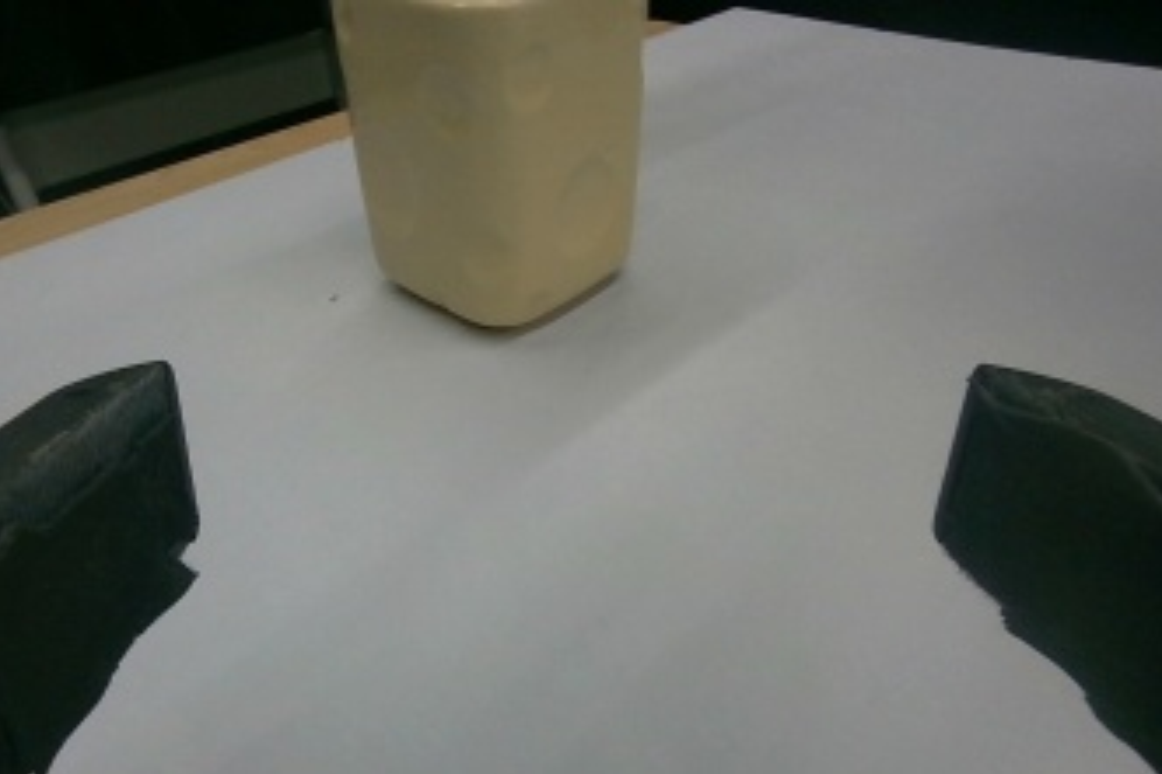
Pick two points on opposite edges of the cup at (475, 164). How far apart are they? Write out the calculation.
Physical span: about 9.9 cm
Edge pixels: (358, 164), (638, 164)
Apparent span = 638 - 358 = 280 px
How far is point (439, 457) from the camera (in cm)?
23.0
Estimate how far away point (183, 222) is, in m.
0.362
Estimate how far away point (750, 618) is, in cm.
18.3
